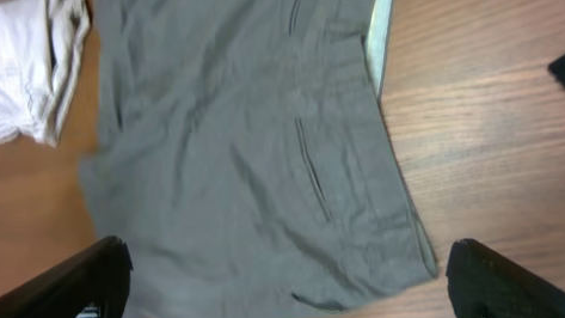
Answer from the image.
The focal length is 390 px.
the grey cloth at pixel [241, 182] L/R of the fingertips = left
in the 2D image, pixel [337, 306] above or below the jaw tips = below
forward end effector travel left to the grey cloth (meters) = 0.361
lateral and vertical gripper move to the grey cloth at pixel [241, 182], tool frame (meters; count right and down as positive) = [-0.064, 0.222]
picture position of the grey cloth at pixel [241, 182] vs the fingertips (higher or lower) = higher
